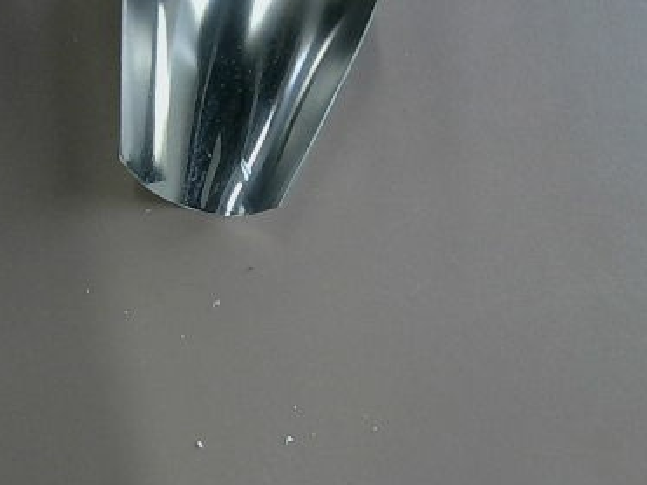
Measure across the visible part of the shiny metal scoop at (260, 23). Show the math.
Actual span ≈ 9.5 cm
Endpoints: (123, 20), (369, 27)
Apparent span = √((369 − 123)² + (27 − 20)²) = 246 px
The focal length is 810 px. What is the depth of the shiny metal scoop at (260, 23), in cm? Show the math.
Distance from the camera = focal length × actual span / apparent span = 810 × 9.5 / 246 = 31.3 cm
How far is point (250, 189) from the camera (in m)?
0.329
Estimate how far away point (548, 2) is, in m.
0.343
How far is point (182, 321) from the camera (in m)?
0.349
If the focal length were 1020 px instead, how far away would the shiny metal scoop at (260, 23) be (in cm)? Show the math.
Distance from the camera = focal length × actual span / apparent span = 1020 × 9.5 / 246 = 39.4 cm
